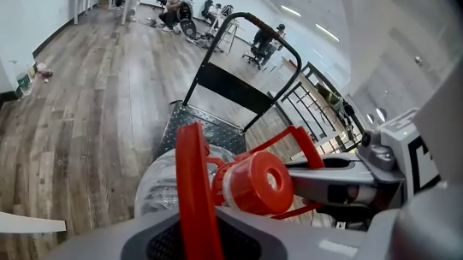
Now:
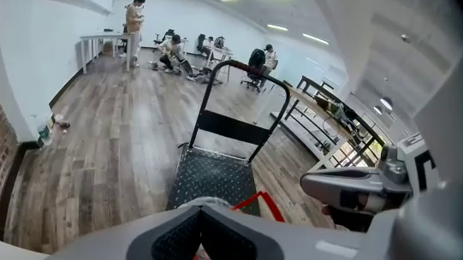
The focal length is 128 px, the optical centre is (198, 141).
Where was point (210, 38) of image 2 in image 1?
[218, 6]
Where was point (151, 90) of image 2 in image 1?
[146, 45]
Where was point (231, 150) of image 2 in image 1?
[226, 118]
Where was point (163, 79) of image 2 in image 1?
[160, 36]
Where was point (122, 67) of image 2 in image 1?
[117, 20]
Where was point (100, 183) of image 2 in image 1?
[79, 136]
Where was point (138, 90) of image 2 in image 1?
[131, 43]
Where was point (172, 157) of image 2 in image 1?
[162, 115]
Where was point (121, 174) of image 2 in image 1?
[104, 127]
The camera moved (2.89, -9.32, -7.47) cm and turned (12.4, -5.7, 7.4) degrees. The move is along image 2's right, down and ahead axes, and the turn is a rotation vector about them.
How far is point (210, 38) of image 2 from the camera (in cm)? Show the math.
In image 1: (218, 6)
Lens distortion: too large to triangulate
Estimated depth ≈ 478.9 cm
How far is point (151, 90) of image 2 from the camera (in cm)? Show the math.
In image 1: (146, 45)
Lens distortion: too large to triangulate
Estimated depth ≈ 187.4 cm
